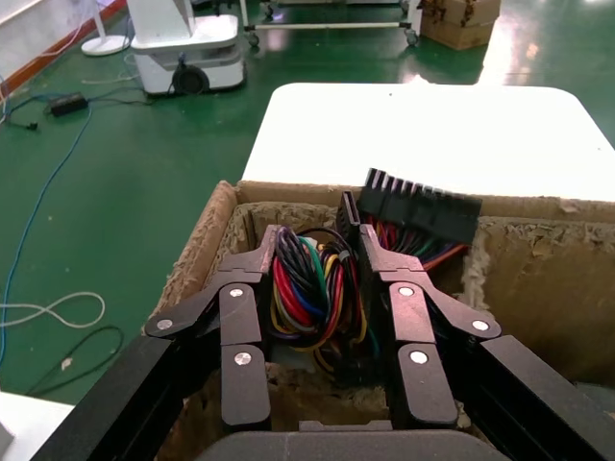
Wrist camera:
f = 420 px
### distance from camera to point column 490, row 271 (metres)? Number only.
0.20

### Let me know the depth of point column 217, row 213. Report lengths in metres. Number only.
0.19

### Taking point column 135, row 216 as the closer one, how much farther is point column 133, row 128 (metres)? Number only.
0.50

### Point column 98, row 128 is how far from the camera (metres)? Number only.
2.25

